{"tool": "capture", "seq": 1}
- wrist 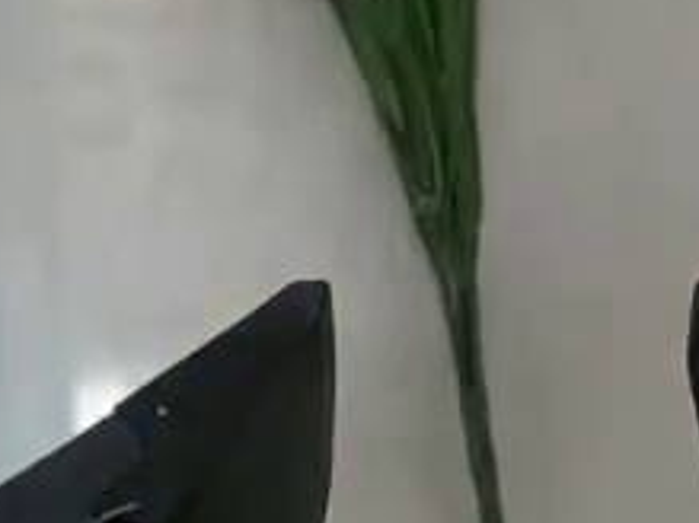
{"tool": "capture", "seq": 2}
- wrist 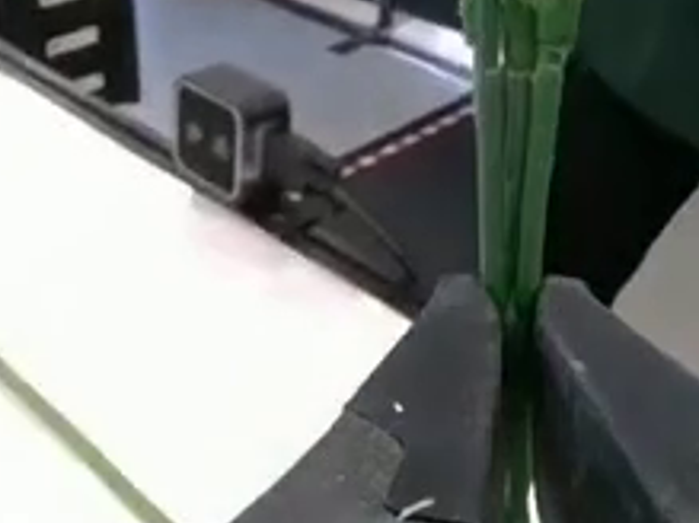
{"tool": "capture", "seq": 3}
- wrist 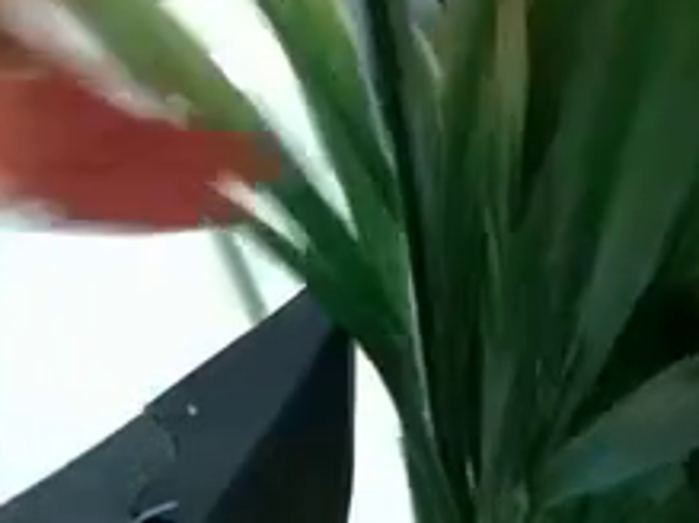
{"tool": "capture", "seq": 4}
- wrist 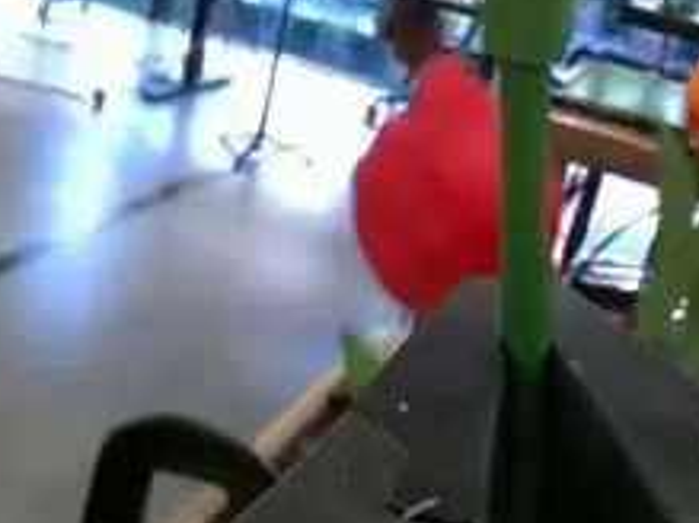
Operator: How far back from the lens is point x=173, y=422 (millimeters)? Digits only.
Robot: 556
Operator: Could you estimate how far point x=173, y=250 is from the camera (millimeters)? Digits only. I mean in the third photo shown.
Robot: 403
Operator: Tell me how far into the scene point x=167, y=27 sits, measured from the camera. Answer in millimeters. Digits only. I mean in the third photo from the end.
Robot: 2743
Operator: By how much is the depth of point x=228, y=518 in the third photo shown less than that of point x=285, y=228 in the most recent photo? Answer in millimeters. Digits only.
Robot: 3354
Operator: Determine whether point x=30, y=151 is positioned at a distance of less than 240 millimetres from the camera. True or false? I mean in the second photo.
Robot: false
